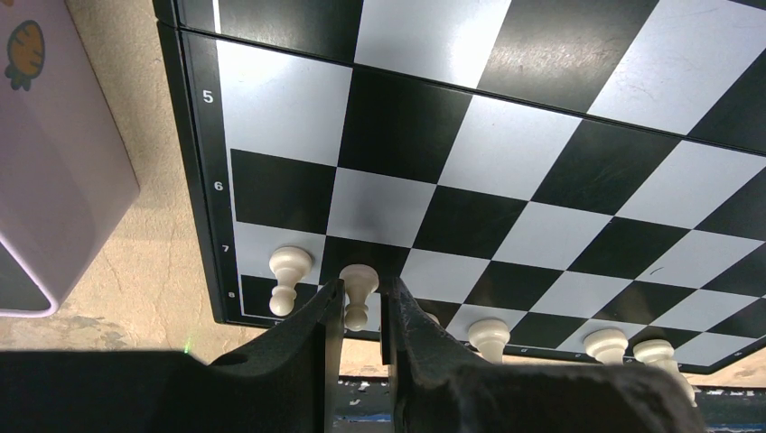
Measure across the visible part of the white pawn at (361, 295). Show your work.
Physical span ≈ 2.3 cm
Opposite edges: (357, 264), (365, 324)
Span in pixels = √((365 − 357)² + (324 − 264)²) = 61 px
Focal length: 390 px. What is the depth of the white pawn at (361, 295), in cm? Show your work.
Depth = focal length × physical span / span in pixels = 390 × 2.3 / 61 = 14.7 cm
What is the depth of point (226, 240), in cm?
14.2
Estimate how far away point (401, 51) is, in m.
0.09
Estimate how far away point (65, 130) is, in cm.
10.4
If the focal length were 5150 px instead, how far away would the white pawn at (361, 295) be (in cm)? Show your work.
Depth = focal length × physical span / span in pixels = 5150 × 2.3 / 61 = 194.2 cm
